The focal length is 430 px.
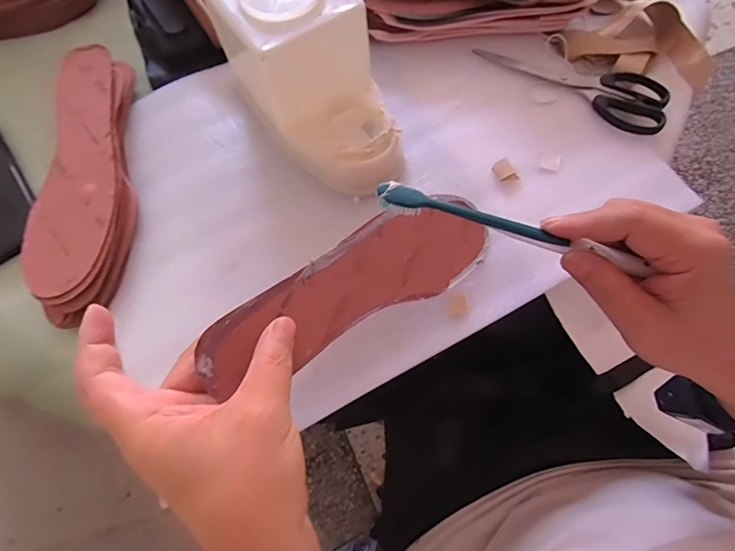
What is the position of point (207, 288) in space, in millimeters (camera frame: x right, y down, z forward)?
(-134, 10, 370)

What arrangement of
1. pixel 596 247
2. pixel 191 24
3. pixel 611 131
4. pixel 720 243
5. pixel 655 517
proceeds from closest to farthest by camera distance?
pixel 720 243, pixel 596 247, pixel 655 517, pixel 611 131, pixel 191 24

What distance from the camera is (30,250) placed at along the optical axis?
0.382 metres

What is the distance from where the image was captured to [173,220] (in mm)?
401

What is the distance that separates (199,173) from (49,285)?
15.3 cm

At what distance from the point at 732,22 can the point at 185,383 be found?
6.366ft

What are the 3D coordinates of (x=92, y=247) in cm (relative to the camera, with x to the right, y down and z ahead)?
(-23.2, -2.5, 37.8)

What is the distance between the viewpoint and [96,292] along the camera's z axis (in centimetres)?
37.3

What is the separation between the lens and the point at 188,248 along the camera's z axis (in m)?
0.389

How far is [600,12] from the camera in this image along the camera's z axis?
0.473 metres

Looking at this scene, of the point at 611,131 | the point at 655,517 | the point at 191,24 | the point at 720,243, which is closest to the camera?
the point at 720,243

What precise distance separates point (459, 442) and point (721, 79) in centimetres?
152.1

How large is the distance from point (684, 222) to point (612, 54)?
307 millimetres

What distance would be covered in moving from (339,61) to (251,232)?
0.530 ft

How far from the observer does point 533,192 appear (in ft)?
1.279

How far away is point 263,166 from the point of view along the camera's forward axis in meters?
0.408

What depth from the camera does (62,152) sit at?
41.1 centimetres

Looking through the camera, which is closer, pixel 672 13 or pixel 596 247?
pixel 596 247

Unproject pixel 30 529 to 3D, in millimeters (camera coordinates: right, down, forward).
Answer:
(-334, 252, 456)

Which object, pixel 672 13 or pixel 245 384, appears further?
pixel 672 13

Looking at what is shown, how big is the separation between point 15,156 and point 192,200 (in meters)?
0.214

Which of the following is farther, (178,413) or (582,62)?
(582,62)

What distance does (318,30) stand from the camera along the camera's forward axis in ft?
1.061
